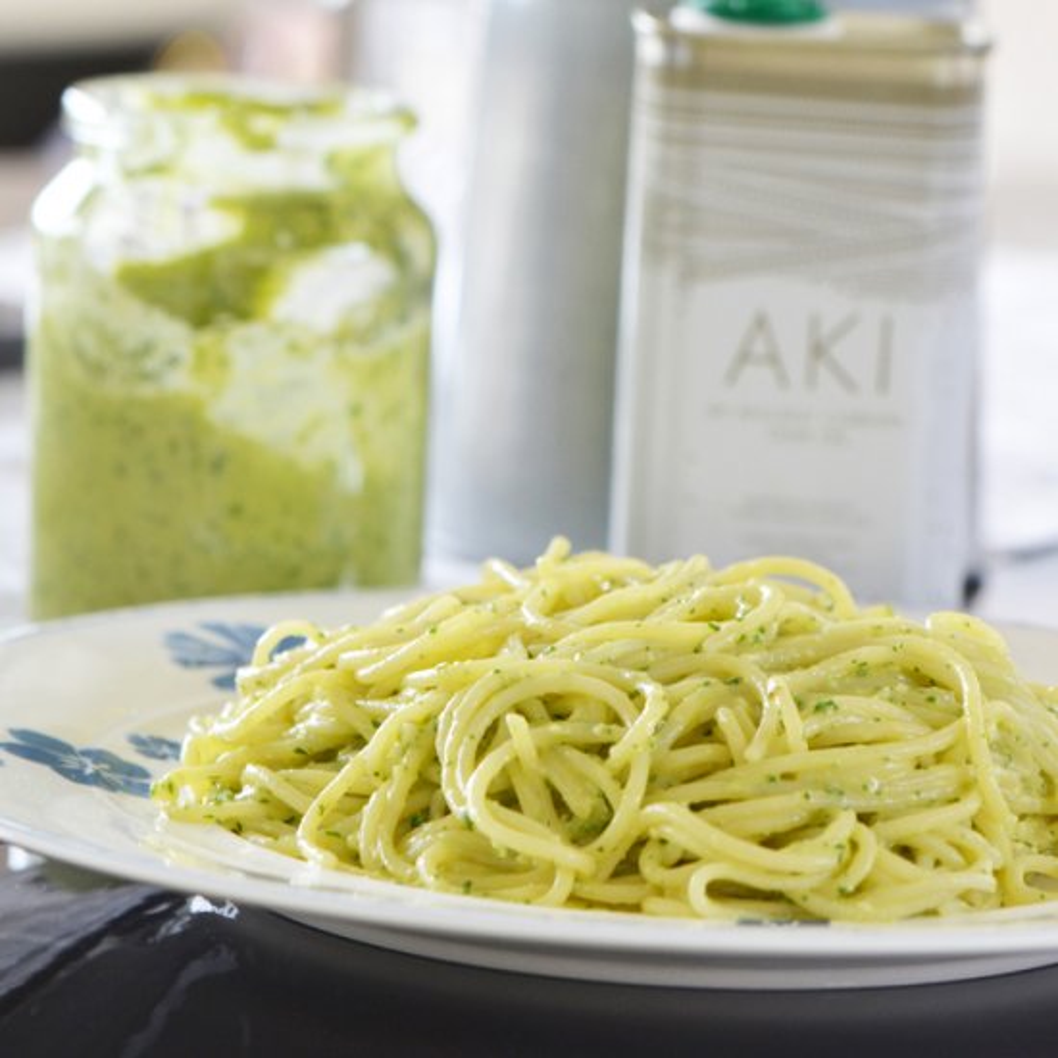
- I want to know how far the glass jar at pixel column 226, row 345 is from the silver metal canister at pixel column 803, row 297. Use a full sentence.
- Between the glass jar at pixel column 226, row 345 and the silver metal canister at pixel column 803, row 297, the distance is 13.2 cm.
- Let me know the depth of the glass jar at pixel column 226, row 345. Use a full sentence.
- From the lens, the glass jar at pixel column 226, row 345 is about 81.7 cm away.
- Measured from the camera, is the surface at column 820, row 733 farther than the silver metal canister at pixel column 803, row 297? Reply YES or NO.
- NO
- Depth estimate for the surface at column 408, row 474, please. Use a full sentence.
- Seen from the camera, the surface at column 408, row 474 lies at a depth of 84.9 cm.
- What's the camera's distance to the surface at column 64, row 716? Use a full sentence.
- The range from the camera to the surface at column 64, row 716 is 69.7 cm.
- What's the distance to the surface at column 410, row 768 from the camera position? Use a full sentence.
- Along the camera's viewing axis, the surface at column 410, row 768 is 65.2 cm out.
